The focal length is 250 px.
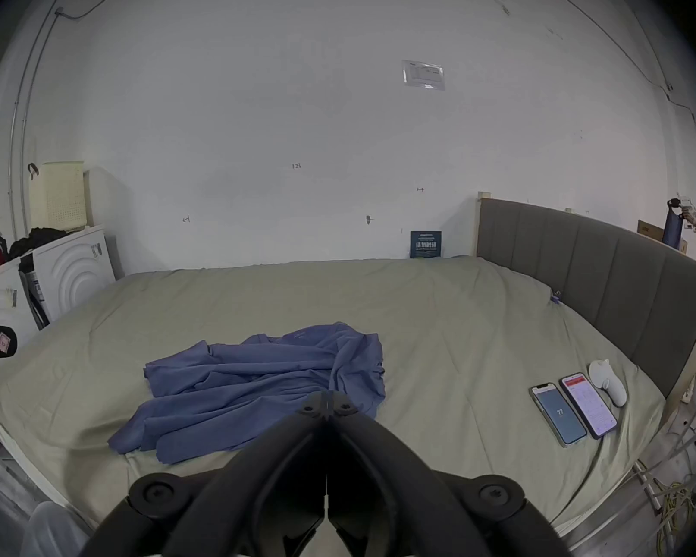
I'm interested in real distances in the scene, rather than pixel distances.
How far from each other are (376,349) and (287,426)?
35.1 cm

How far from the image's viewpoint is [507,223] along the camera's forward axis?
2.966ft

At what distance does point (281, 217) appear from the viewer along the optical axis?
1172 mm

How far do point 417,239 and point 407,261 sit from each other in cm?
21.4

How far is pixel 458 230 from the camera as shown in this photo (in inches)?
49.18

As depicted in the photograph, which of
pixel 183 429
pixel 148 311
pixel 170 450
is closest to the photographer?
pixel 170 450

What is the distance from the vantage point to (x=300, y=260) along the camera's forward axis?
124.7 cm

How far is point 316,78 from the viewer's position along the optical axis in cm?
94.8

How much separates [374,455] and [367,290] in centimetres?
74.1

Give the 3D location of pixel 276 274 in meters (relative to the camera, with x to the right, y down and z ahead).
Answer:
(-0.296, -0.019, 0.988)

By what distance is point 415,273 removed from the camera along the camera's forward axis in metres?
0.94

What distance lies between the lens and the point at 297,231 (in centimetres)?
119.9

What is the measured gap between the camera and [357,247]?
4.097 ft

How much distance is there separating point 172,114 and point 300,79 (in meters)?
0.73

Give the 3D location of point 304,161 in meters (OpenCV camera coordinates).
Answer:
(-0.201, -0.571, 1.091)

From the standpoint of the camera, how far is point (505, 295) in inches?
27.01

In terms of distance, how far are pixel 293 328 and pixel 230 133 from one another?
105.8 centimetres

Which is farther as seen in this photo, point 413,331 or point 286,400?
point 413,331

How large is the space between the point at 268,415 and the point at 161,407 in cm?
19.3

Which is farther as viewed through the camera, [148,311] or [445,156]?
[445,156]

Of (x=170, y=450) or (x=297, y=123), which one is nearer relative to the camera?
(x=170, y=450)

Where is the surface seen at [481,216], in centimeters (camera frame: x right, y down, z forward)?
(68.3, -31.9, 111.3)

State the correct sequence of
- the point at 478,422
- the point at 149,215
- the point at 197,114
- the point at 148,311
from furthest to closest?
the point at 149,215
the point at 197,114
the point at 148,311
the point at 478,422
